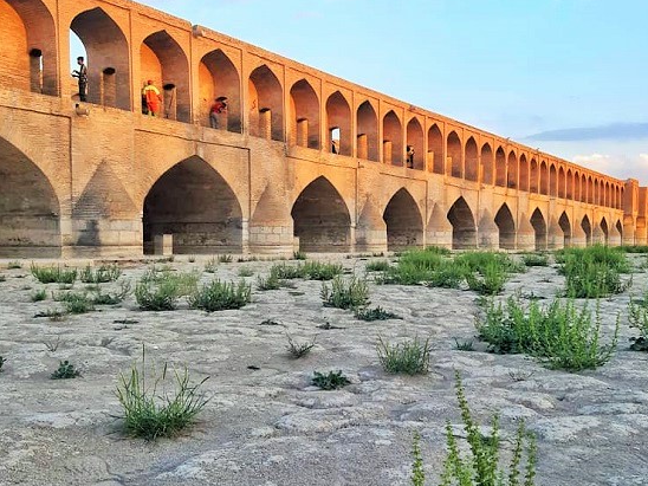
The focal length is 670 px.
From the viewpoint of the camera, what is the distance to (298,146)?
21.0 metres

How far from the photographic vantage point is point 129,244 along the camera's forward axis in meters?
15.5

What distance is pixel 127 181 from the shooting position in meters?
15.6

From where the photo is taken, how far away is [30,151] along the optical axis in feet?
45.7

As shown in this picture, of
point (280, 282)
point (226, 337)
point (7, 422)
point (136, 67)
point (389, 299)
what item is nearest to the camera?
point (7, 422)

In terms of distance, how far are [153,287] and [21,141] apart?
7826mm

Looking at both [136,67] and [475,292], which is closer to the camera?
[475,292]

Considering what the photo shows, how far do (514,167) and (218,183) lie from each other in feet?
71.5

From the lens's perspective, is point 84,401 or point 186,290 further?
point 186,290

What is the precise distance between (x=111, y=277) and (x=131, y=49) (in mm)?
8707

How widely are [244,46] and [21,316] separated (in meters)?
14.8

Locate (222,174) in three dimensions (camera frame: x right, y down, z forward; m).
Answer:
(-2.76, -1.89, 18.39)

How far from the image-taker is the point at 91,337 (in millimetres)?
4483

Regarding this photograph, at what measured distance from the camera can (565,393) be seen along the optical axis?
10.0 ft

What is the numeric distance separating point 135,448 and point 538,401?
1.67 meters

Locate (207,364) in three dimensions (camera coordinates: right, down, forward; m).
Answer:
(-0.64, 0.67, 3.76)

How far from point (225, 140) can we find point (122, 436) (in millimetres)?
16354

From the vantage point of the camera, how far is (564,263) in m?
10.6

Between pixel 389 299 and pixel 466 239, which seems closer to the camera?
pixel 389 299

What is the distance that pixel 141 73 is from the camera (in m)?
18.8

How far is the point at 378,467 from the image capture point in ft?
7.09

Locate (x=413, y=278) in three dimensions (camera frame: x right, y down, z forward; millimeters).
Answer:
(1133, 446, 8419)

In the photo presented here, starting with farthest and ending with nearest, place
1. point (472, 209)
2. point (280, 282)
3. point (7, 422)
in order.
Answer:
1. point (472, 209)
2. point (280, 282)
3. point (7, 422)
